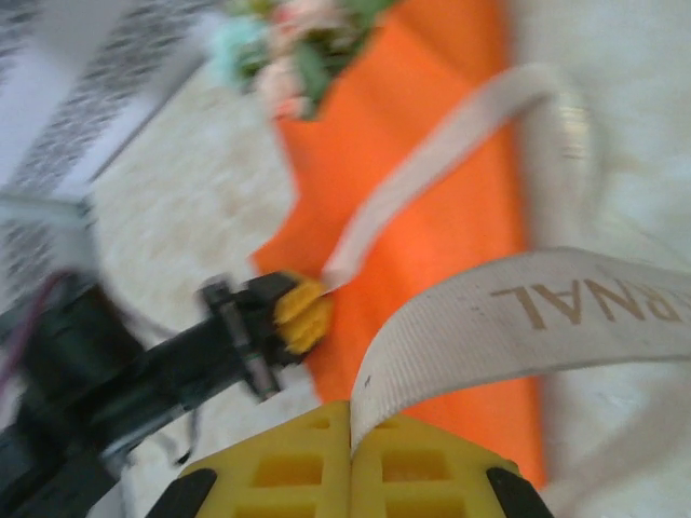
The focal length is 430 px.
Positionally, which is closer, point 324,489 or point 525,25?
point 324,489

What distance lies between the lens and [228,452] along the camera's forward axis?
69 millimetres

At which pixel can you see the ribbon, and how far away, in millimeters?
(518, 313), 74 millimeters

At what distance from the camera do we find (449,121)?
0.28 metres

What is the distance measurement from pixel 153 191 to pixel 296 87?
34.9 cm

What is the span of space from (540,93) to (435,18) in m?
0.09

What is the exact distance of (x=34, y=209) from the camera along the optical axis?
29.59 inches

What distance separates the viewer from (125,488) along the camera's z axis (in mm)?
685

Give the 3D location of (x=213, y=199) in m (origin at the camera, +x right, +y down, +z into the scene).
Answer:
(-0.166, -0.081, 0.531)

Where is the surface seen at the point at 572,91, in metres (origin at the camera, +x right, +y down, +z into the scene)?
(0.157, -0.119, 0.291)

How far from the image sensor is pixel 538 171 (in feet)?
0.99

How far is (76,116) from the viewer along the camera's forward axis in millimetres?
596

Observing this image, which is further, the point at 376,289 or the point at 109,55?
the point at 109,55

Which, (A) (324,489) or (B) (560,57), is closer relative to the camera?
(A) (324,489)

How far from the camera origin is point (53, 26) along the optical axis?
46.2cm

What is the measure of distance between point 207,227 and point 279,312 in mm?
251

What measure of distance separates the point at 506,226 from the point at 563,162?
0.07m

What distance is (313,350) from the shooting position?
39.0 cm
